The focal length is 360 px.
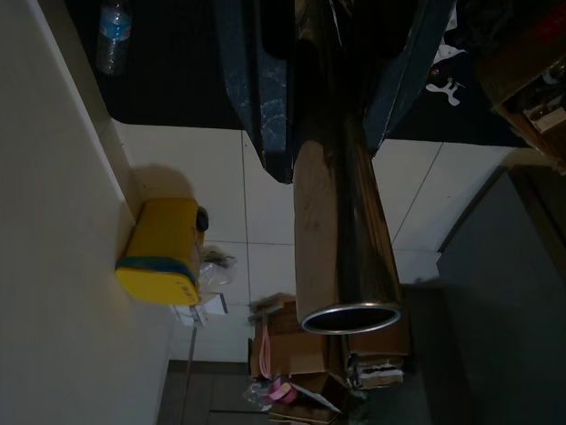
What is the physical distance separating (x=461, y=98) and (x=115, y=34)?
0.671 metres

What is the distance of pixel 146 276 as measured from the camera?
87.4 cm

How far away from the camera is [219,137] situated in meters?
0.844

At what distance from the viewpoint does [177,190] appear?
3.234ft

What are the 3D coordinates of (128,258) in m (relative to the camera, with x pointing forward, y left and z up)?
(0.887, 0.385, -0.116)

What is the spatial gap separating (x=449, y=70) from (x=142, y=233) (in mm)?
803

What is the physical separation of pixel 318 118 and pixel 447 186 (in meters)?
0.969

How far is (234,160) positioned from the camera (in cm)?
89.5

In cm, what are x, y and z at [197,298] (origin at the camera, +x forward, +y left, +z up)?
(95.2, 23.0, -22.9)

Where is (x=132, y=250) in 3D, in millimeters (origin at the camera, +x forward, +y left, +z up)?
(904, 383, -97)

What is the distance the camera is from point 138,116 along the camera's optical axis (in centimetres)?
79.7

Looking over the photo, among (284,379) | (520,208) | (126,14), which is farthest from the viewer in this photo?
(284,379)

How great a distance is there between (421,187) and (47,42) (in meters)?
0.869

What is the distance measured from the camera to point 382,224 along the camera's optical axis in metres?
0.065

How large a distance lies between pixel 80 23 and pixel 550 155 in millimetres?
904

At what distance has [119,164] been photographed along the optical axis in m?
0.870

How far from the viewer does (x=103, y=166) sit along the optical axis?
82.1 cm

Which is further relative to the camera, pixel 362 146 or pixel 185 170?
pixel 185 170

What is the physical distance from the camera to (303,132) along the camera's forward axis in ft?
0.229

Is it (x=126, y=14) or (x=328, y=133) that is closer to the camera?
(x=328, y=133)

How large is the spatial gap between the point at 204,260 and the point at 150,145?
1.536 ft

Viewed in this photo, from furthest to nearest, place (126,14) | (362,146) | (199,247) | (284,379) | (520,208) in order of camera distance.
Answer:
(284,379), (199,247), (520,208), (126,14), (362,146)

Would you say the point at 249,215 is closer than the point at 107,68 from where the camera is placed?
No
